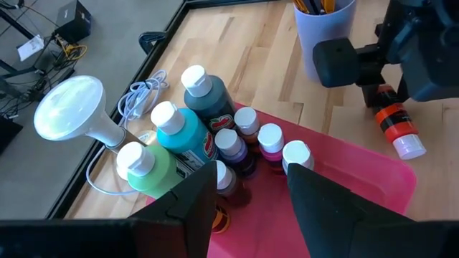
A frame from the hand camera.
Question: Suppose a robot labels objects in order along a horizontal pass, and the pink bottle at x=270, y=135 gets an earlier label than the larger teal bottle at x=183, y=136. Did it start at the right or left?
[a] right [b] left
Answer: a

Question: Suppose the picture is mirrored top-to-bottom. Is the larger teal bottle at x=183, y=136 then to the right or left of the purple cup?
[a] left [b] right
Answer: a

Question: If the gripper must move away from the purple cup, should it shift right or left in this view?
[a] left [b] right
Answer: a

